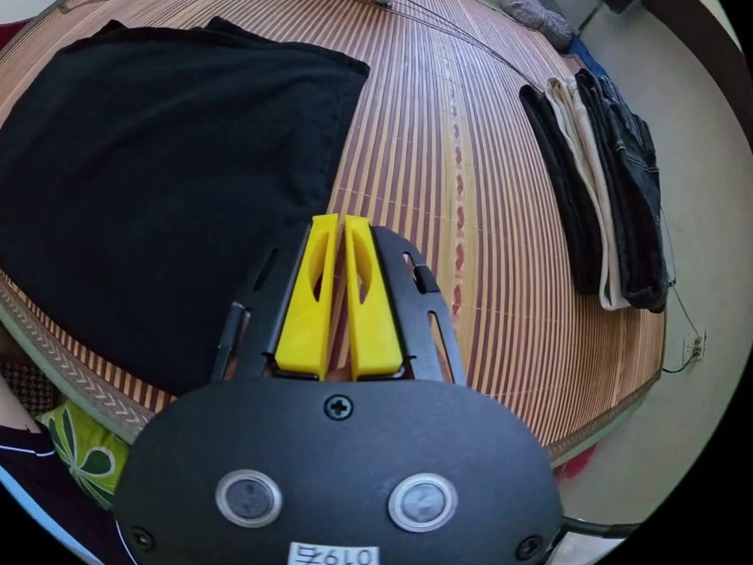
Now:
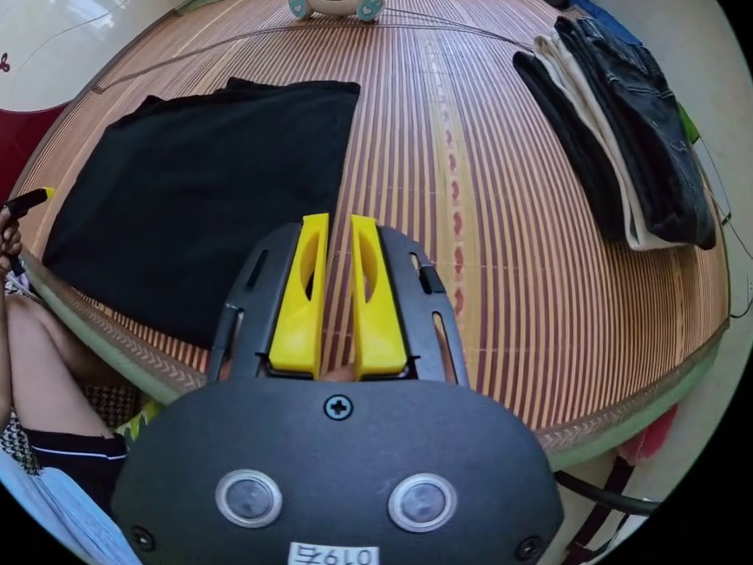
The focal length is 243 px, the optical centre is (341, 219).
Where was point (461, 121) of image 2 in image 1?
[471, 141]
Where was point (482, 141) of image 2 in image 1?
[489, 169]
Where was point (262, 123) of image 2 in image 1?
[244, 79]
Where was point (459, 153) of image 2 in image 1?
[467, 176]
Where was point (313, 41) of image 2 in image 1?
[319, 4]
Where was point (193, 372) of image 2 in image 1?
[123, 398]
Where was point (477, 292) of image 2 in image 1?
[470, 333]
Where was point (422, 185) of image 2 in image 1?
[427, 204]
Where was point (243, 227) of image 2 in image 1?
[198, 217]
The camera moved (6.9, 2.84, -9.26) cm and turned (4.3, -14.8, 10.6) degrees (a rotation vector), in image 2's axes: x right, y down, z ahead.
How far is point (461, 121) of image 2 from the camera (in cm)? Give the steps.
Match in image 1: (471, 141)
Lens distortion: too large to triangulate
Estimated depth ≈ 44.3 cm
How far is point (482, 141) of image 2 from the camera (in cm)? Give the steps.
Match in image 1: (489, 169)
Lens distortion: too large to triangulate
Estimated depth ≈ 41.2 cm
